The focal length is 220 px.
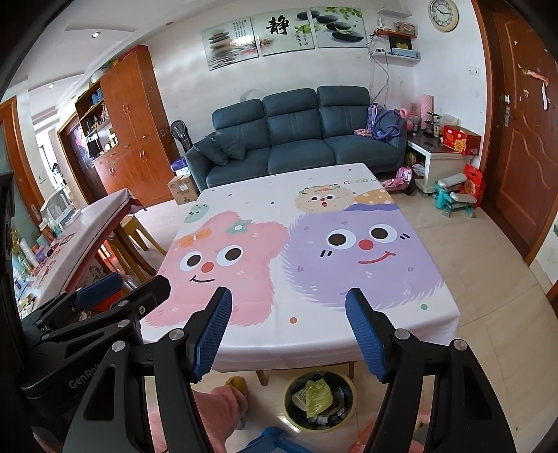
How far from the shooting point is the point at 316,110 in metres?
2.156

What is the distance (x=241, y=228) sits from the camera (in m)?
0.552

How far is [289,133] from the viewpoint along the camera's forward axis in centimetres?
214.3

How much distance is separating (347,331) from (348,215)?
0.990ft

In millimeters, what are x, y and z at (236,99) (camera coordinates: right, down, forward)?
(-621, -1694, 2346)

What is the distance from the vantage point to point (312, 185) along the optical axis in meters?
0.657

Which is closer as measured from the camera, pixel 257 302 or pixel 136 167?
pixel 257 302

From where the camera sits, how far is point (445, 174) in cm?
162.5

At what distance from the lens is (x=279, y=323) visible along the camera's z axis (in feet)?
1.167

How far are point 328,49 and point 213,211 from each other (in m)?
2.767

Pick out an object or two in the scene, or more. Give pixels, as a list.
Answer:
- pink sleeve (216, 407)
- bin (318, 395)

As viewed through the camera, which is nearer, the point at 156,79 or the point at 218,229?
the point at 218,229

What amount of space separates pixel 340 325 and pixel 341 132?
2233mm

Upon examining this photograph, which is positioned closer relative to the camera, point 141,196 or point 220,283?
point 220,283

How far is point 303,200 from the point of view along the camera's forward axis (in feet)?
1.982

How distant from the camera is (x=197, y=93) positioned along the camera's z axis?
2.249 metres

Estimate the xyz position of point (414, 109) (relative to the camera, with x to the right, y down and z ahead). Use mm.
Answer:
(1734, -1613, 2137)

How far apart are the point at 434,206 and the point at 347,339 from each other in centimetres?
187.4
